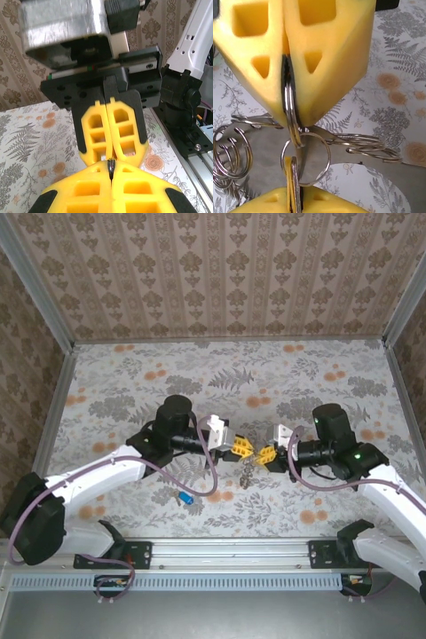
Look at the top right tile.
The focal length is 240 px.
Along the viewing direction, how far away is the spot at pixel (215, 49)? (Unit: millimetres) ~479 millimetres
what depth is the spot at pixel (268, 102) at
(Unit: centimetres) ~6.4 centimetres
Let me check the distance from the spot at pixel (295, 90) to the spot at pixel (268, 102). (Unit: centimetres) ~0.8 centimetres
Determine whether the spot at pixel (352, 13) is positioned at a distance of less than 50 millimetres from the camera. no
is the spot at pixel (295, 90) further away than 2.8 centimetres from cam yes
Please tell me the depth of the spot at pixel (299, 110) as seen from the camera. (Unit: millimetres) ~63 millimetres
